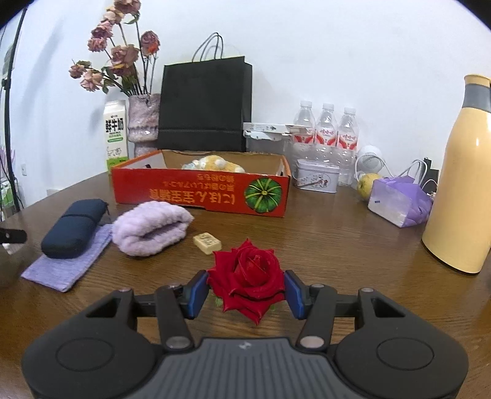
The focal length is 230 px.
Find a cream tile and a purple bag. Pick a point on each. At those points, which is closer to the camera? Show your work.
Cream tile: at (207, 242), depth ≈ 26.8 cm
Purple bag: at (399, 201), depth ≈ 36.1 cm
Depths: 26.8 < 36.1
Answer: cream tile
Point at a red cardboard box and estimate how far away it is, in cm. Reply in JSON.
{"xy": [202, 191], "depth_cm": 36.5}
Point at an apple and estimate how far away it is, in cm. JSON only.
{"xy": [368, 182], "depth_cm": 45.4}
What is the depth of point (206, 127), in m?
0.56
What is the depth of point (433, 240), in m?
0.27
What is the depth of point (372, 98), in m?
0.51
